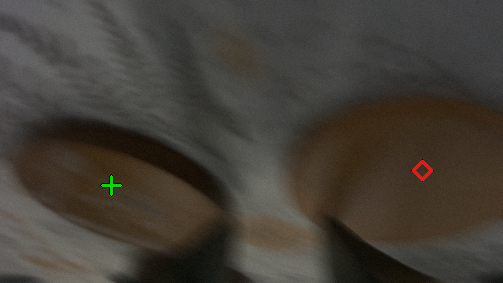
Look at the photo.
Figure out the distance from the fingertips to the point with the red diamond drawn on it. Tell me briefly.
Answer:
About 6.7 centimetres.
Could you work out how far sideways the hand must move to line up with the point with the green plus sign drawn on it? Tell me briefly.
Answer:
7.7 centimetres left, approximately.
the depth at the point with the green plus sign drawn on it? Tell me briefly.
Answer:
14.6 centimetres from the camera.
